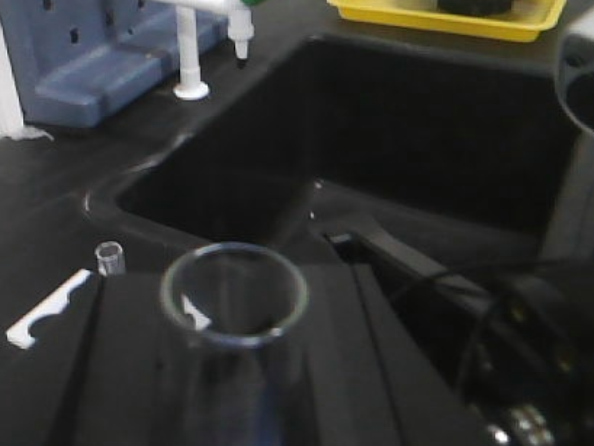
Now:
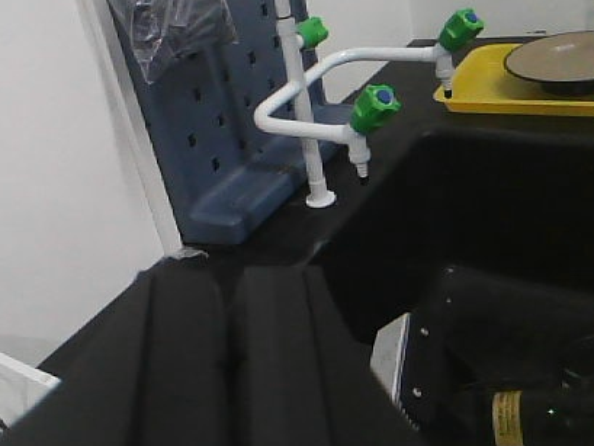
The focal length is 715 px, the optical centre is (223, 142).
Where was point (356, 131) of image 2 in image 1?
[241, 0]
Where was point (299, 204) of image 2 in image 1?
[167, 93]
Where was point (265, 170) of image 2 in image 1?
[132, 52]
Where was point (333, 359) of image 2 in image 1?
on the gripper
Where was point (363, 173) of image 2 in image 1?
[242, 54]
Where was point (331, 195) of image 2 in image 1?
[204, 87]
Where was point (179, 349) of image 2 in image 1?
on the gripper
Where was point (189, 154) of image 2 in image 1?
[42, 17]
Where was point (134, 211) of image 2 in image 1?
out of view
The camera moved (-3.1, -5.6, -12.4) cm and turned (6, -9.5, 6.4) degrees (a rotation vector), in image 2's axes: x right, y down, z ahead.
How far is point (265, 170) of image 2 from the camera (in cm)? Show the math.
Match in image 1: (132, 52)
Lens distortion: small
Corrected for the turn = (132, 52) rotated by (-6, 9.5, -6.4) degrees = (246, 132)
Parallax in y = 132 - 170 = -38 px
Pixels from centre = 132 - 142 = -10 px
Depth = (focal length × move down - pixels from centre × move ahead) / parallax = (715 × (-5.6) - (-10) × (-12.4)) / (-38) = (-4004 - 124) / (-38) = -4128 / (-38) = 108.6 cm
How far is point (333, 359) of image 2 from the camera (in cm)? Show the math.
Match in image 1: it moves with the camera, so can't triangulate
Depth ≈ 9.2 cm
